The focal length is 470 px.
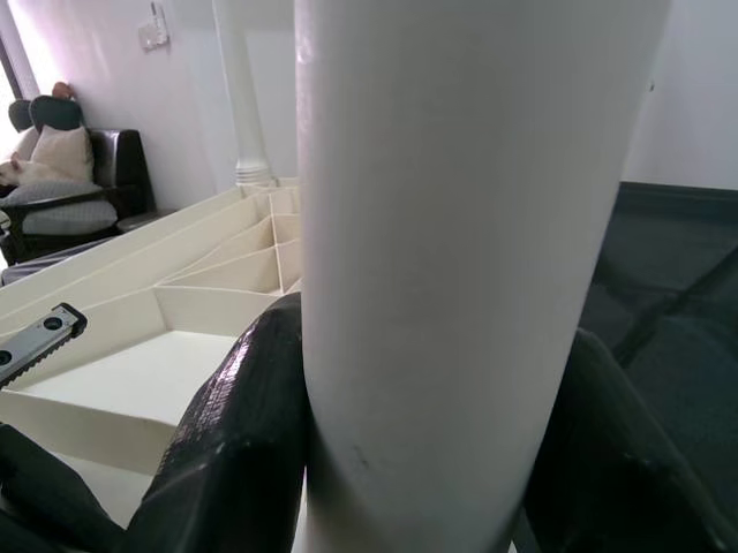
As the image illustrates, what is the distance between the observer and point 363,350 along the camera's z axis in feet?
0.178

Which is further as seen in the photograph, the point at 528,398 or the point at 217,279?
the point at 217,279

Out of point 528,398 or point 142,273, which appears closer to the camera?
point 528,398

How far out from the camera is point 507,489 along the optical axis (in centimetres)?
6.1

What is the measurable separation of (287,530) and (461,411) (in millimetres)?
29

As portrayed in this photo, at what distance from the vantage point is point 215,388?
0.198 feet

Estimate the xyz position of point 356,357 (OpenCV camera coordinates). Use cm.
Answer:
(-0.1, 1.0, 5.5)

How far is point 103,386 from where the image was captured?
0.900 feet

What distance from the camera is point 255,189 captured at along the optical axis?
0.578 m

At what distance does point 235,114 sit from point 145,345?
0.310 metres

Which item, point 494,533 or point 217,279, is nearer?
point 494,533

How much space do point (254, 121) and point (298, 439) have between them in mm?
528

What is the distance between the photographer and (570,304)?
0.179 ft

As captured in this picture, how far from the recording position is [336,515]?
0.065 meters

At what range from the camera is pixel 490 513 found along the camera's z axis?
0.061 metres

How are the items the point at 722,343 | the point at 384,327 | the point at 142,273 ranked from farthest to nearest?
the point at 142,273 > the point at 722,343 > the point at 384,327

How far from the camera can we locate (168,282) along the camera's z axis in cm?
33.0

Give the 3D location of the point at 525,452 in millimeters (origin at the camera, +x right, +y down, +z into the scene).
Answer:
(21, 24, 61)

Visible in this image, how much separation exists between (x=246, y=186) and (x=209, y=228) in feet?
0.339

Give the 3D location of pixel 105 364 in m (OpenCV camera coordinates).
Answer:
(-0.166, 0.061, 0.296)

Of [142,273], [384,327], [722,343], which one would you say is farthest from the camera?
[142,273]

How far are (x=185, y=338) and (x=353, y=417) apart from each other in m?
0.290

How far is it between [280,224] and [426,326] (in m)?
0.428
